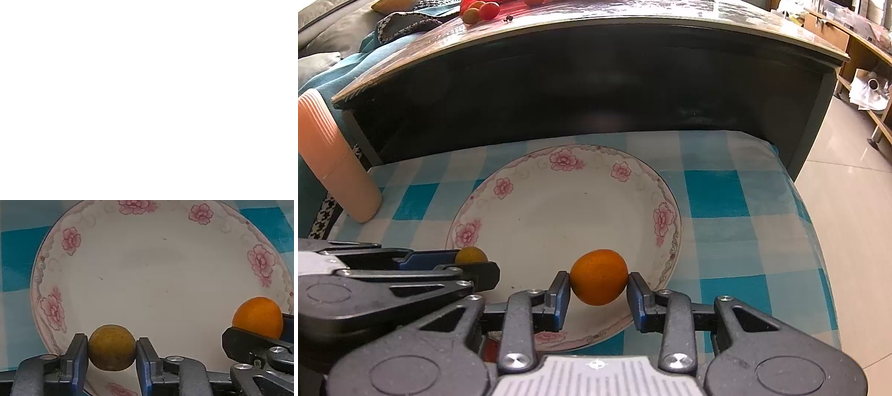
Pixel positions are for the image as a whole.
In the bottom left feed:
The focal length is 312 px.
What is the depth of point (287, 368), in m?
0.117
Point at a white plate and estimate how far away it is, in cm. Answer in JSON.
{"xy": [156, 258], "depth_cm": 24.0}
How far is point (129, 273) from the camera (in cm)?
23.0
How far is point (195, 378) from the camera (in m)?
0.093
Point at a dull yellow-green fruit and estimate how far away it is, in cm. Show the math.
Position in the image: (112, 347)
Opposite edges: (112, 324), (112, 371)
Size in the image = 371 − 324 = 47 px
Physical size ≈ 2.3 cm
Distance from the camera = focal length × physical size / size in the image = 312 × 2.3 / 47 = 15.3 cm
